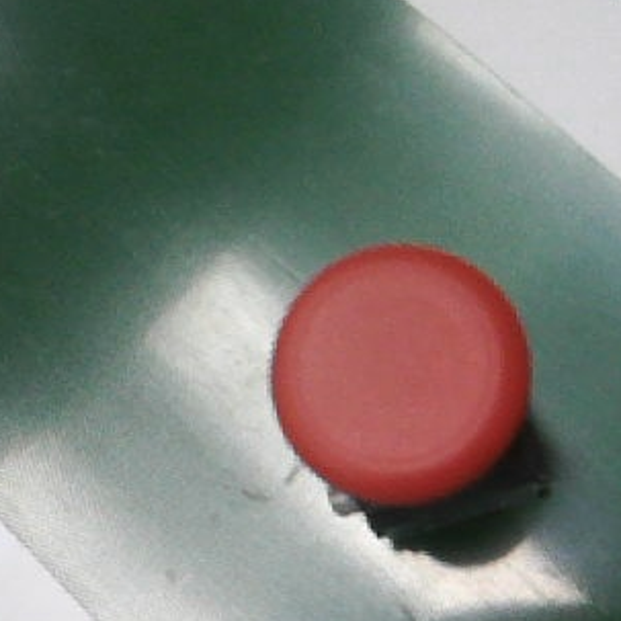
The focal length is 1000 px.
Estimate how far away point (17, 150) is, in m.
0.228
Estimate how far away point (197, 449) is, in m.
0.215
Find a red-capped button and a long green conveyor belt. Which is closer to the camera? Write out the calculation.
Red-capped button: at (400, 363), depth ≈ 13.6 cm
Long green conveyor belt: at (68, 199), depth ≈ 22.6 cm
Compare the depths: 13.6 < 22.6
Closer: red-capped button
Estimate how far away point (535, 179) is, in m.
0.216
